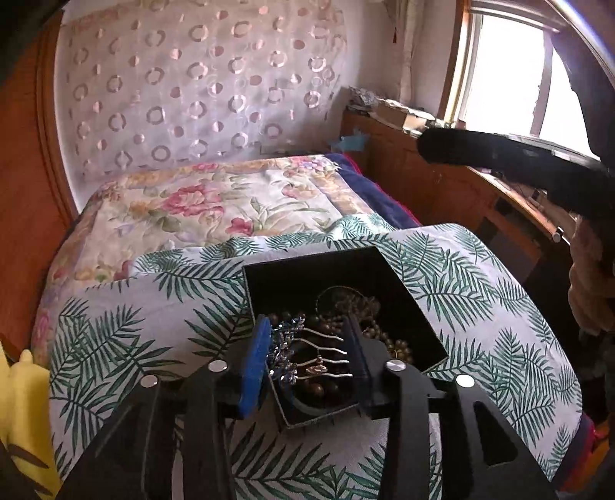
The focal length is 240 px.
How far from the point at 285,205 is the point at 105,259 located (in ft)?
2.25

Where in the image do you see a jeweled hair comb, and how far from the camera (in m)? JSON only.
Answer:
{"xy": [308, 346], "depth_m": 0.183}

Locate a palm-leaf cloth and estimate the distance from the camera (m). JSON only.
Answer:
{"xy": [481, 292], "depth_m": 0.274}

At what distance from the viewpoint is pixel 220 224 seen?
76.0cm

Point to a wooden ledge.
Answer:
(517, 201)

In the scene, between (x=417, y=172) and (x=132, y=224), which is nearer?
(x=132, y=224)

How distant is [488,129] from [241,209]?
1856mm

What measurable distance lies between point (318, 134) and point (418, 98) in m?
0.97

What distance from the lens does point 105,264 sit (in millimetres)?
523

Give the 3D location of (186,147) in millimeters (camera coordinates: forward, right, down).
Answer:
(1530, -955, -900)

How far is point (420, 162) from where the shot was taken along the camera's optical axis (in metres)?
1.33

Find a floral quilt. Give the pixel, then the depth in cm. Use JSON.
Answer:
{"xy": [215, 208], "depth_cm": 83.7}

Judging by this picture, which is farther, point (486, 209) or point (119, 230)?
point (486, 209)

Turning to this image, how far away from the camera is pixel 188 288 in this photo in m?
0.23

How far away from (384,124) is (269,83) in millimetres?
951

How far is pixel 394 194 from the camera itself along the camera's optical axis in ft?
5.31

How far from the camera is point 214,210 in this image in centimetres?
82.0

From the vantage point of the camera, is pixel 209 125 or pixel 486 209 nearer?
pixel 486 209

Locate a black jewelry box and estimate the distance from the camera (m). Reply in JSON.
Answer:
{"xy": [404, 295], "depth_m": 0.189}

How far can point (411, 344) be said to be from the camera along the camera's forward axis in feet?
0.59

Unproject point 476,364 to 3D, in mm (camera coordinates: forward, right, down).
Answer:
(196, 188, 114)

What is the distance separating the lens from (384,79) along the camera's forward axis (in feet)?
5.24
